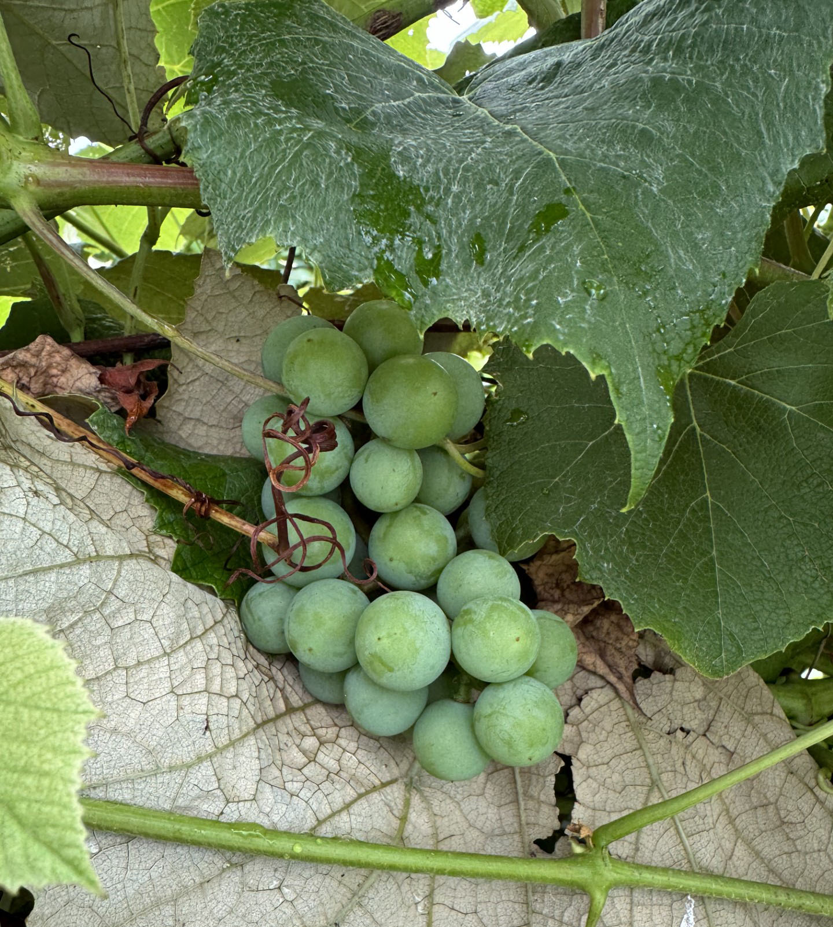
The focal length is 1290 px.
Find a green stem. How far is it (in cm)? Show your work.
Position in the image: (127, 303)
Opposite edges: (16, 209), (284, 394)
Apparent size = √((284 − 16)² + (394 − 209)²) = 326 px
Real size ≈ 6.0 cm
Distance = focal length × real size ÷ apparent size = 1290 × 6.0 ÷ 326 = 23.7 cm
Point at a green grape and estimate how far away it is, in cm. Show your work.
Position in the image: (403, 640)
Opposite edges: (395, 592), (411, 690)
Apparent size = √((411 − 395)² + (690 − 592)²) = 99 px
Real size ≈ 1.7 cm
Distance = focal length × real size ÷ apparent size = 1290 × 1.7 ÷ 99 = 22.2 cm
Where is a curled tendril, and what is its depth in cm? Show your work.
Position in the image: (284, 519)
Opposite edges: (295, 406), (297, 571)
Apparent size = √((297 − 295)² + (571 − 406)²) = 165 px
Real size ≈ 3.0 cm
Distance = focal length × real size ÷ apparent size = 1290 × 3.0 ÷ 165 = 23.5 cm
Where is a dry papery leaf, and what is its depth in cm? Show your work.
Position in the image: (230, 337)
Opposite edges: (191, 449), (244, 272)
Apparent size = √((244 − 191)² + (449 − 272)²) = 185 px
Real size ≈ 3.8 cm
Distance = focal length × real size ÷ apparent size = 1290 × 3.8 ÷ 185 = 26.5 cm
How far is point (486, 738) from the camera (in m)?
0.224
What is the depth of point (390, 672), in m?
0.219
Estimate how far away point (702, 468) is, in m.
0.251
